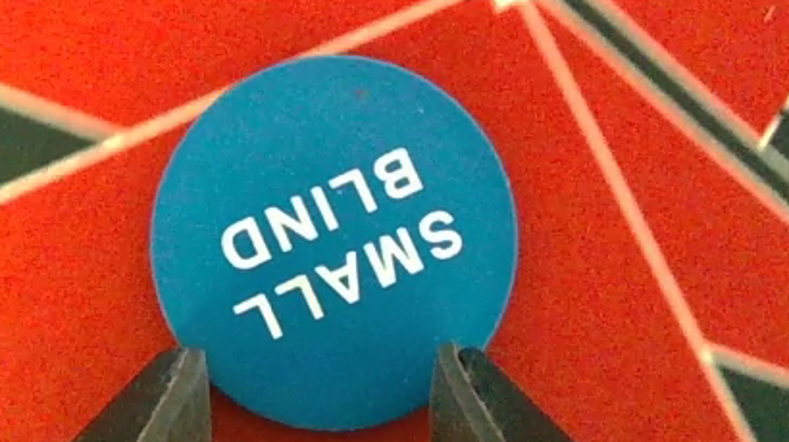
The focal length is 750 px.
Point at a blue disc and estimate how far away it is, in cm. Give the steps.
Location: (337, 231)
Edges: (206, 358), (466, 114)
Size in pixels = √((466 - 206)² + (358 - 114)²) = 357 px
Physical size ≈ 4.6 cm
Depth = focal length · physical size / size in pixels = 750 · 4.6 / 357 = 9.7 cm
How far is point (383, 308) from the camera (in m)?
0.10
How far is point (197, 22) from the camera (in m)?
0.10
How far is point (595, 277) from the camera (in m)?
0.10
